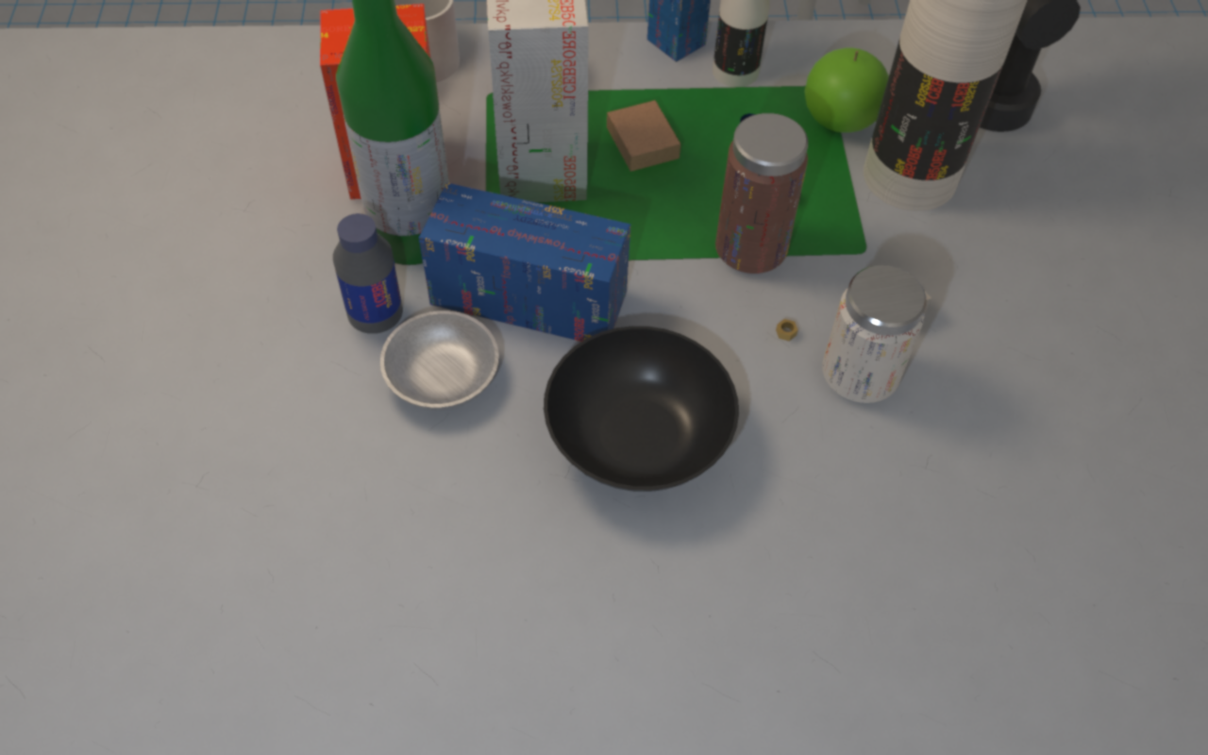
What's your best estimate of how long the jar seen at x=874, y=333 is?
around 116 mm
Give your best guess for how wide the bowl seen at x=641, y=408 is.
around 151 mm
gripper aperture needed for the bottle seen at x=366, y=276?
around 46 mm
Ignore everything else; how wide is the box seen at x=643, y=135?
around 55 mm
Could you tell me whether the jar seen at x=874, y=333 would fit into a gap 25 mm wide?
no
Which is farther away in this picture, the box seen at x=643, y=135 or the bowl seen at x=641, y=408?
the box
